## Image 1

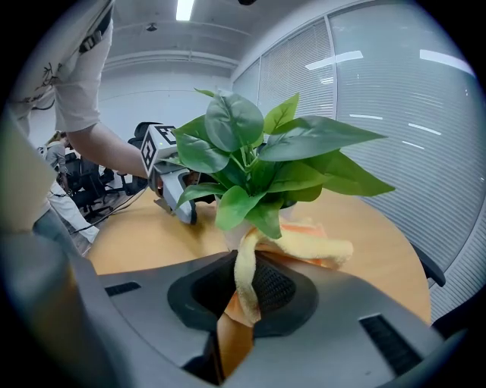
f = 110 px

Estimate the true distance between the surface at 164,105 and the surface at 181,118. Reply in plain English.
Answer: They're about 462 mm apart.
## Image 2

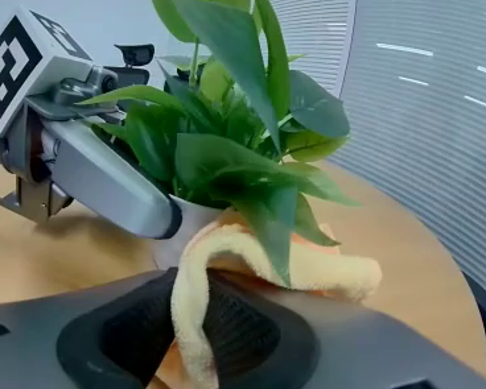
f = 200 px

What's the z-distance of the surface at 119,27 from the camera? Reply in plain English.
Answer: About 1497 mm from the camera.
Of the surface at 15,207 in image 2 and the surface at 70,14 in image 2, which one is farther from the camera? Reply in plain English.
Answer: The more distant is the surface at 70,14 in image 2.
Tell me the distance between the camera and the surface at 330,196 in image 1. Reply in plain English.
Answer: 446 mm or so.
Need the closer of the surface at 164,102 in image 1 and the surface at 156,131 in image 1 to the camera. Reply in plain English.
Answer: That's the surface at 156,131 in image 1.
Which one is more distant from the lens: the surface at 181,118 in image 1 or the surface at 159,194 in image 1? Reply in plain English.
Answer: The surface at 181,118 in image 1 is further away.
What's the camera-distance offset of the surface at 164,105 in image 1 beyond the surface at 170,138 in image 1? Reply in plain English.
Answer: My estimate is 1546 mm.
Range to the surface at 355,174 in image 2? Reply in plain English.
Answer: I'd say 810 mm.
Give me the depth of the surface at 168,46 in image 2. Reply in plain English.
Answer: 1859 mm or so.
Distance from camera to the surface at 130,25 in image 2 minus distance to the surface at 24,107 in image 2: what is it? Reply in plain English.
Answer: The gap is 1488 mm.
